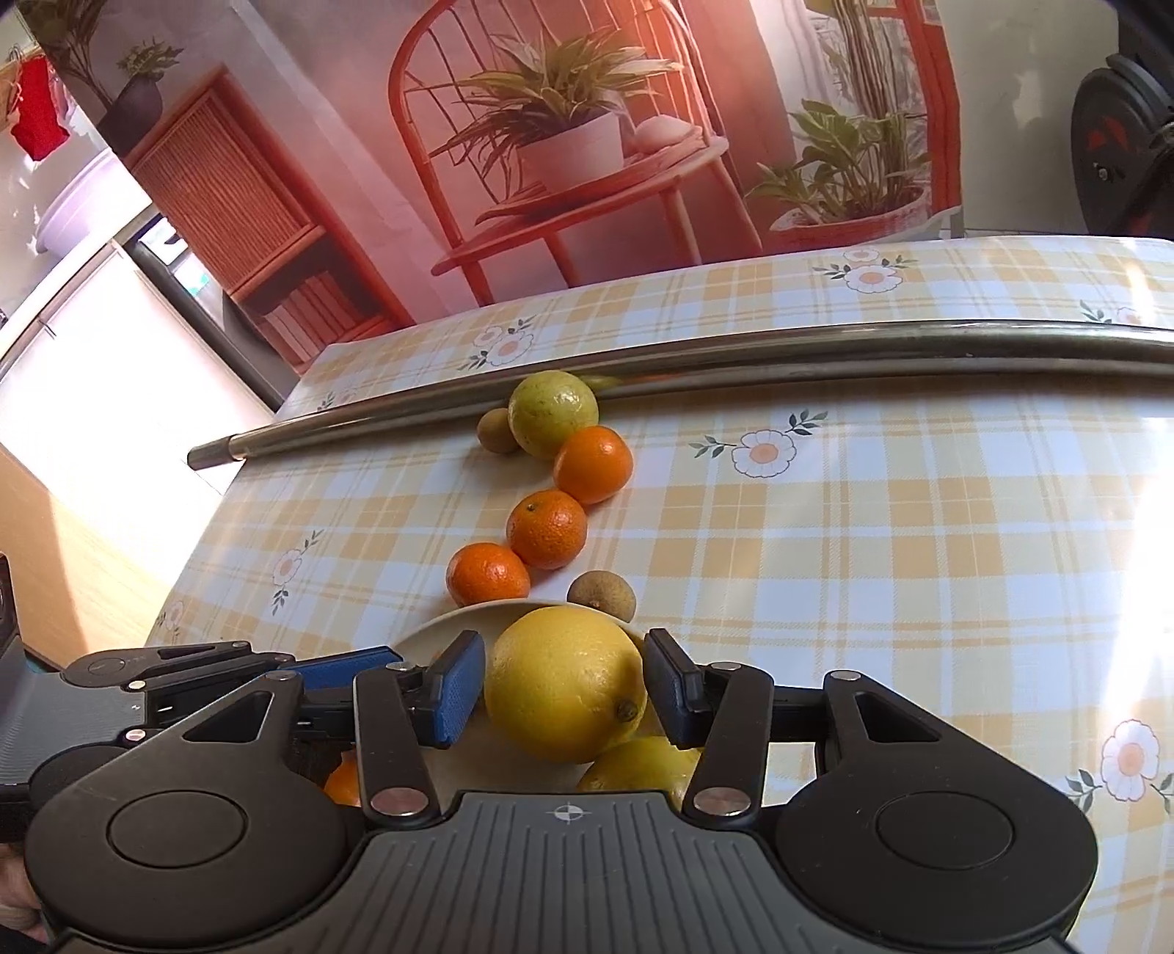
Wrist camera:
### If the photo is revealed on screen with an upward wipe, which of the small orange at x=548, y=525 or the lemon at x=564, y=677 shows up first?
the lemon

### Would the lemon need a longer hook than the small orange at x=548, y=525 to pull it in to the camera?
no

